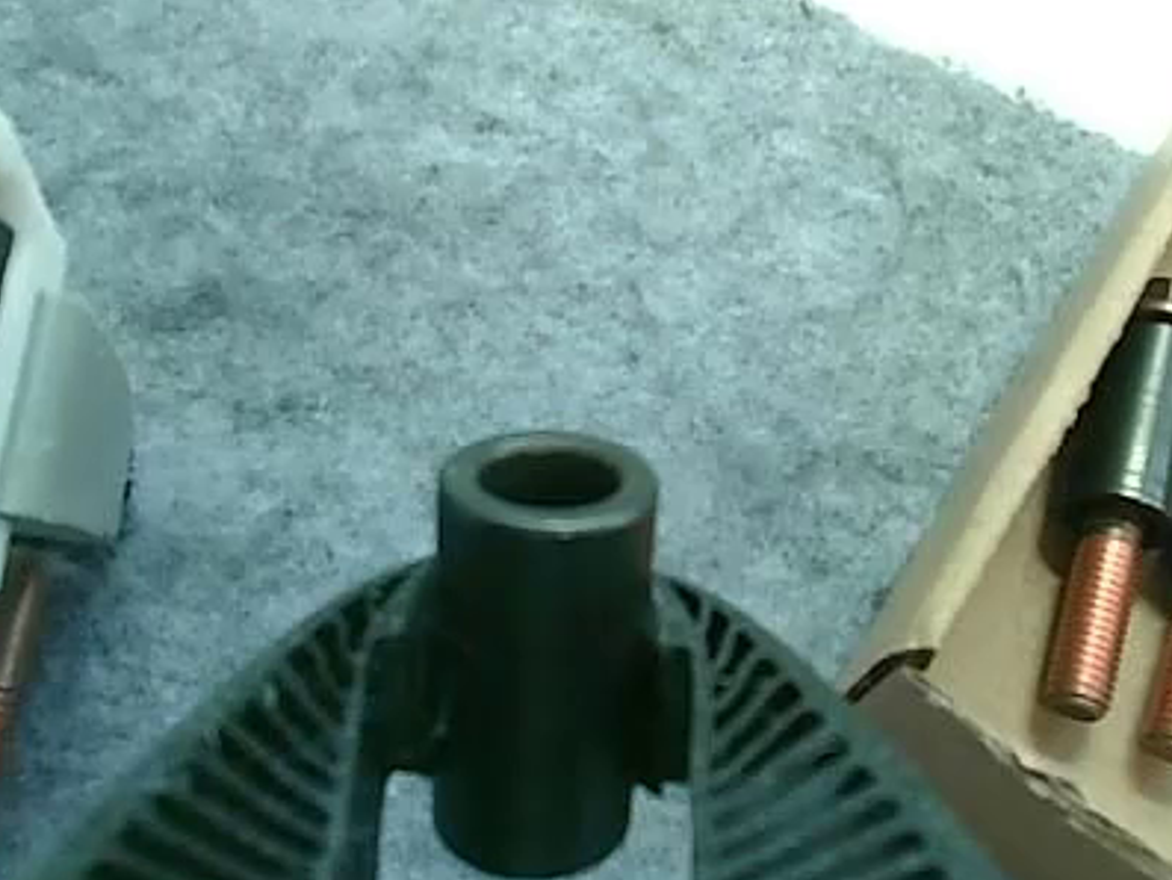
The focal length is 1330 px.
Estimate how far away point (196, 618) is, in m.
0.197
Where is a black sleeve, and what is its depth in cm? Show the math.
Location: (544, 651)
Endpoints: (524, 879), (558, 435)
Size in pixels = √((558 - 524)² + (879 - 435)²) = 445 px
Physical size ≈ 3.8 cm
Distance from the camera = focal length × physical size / size in pixels = 1330 × 3.8 / 445 = 11.4 cm
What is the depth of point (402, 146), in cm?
24.1
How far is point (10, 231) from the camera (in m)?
0.139
